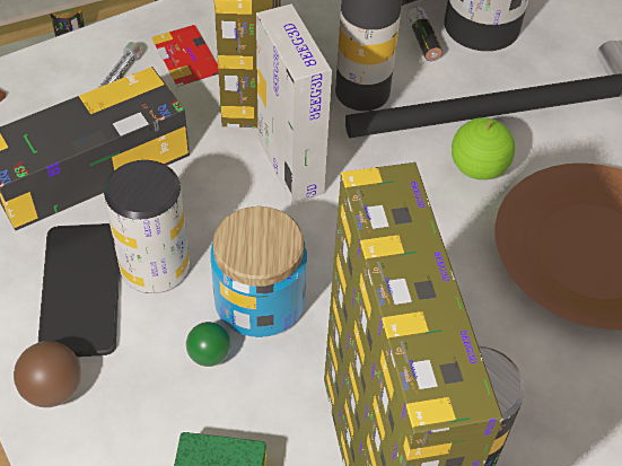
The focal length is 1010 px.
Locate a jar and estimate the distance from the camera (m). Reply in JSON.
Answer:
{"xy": [259, 271], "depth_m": 0.846}

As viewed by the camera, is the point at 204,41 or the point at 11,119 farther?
the point at 204,41

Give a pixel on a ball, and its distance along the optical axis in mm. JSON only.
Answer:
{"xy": [208, 344], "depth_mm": 872}

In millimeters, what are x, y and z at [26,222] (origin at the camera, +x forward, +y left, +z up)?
(983, 278, 10)

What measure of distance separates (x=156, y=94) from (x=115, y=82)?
1.76 inches

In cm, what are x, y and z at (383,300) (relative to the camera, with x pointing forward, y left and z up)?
(60.7, -4.3, -4.1)

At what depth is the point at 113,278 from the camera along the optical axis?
3.099 feet

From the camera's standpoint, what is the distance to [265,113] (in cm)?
100.2

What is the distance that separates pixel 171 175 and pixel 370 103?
0.29 m

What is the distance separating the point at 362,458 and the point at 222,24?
440mm

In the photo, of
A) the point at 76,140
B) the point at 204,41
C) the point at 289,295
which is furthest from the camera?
the point at 204,41

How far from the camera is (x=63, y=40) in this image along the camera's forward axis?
114.7 cm

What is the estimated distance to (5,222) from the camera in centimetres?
99.0

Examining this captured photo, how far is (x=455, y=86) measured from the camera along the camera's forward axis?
1.12 m

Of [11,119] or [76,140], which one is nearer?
[76,140]

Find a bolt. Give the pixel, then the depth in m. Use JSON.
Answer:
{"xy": [123, 62], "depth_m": 1.109}

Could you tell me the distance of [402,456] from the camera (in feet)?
1.96

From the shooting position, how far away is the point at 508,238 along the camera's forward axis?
97.8 centimetres

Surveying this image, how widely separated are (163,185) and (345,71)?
28.3 centimetres

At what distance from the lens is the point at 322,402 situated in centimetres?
88.3
